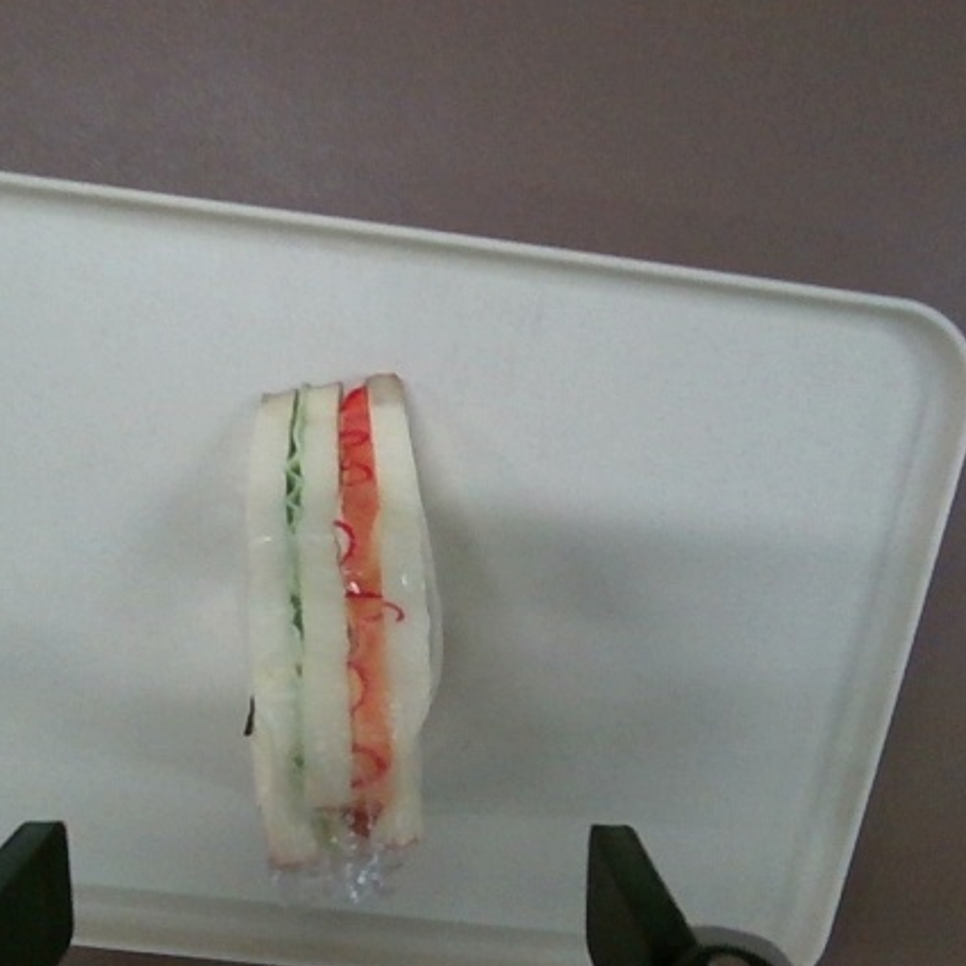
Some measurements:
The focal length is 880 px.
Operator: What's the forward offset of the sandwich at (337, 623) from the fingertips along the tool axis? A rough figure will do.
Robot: around 8 cm
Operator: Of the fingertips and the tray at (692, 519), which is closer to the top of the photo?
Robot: the tray at (692, 519)
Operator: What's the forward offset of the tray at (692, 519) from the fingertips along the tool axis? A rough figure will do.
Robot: around 14 cm
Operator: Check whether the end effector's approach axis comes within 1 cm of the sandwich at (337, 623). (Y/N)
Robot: N
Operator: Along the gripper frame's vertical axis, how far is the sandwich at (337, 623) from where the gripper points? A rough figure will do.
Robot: 2 cm up
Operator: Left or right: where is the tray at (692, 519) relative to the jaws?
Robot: right
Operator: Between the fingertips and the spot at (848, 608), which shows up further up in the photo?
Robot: the spot at (848, 608)
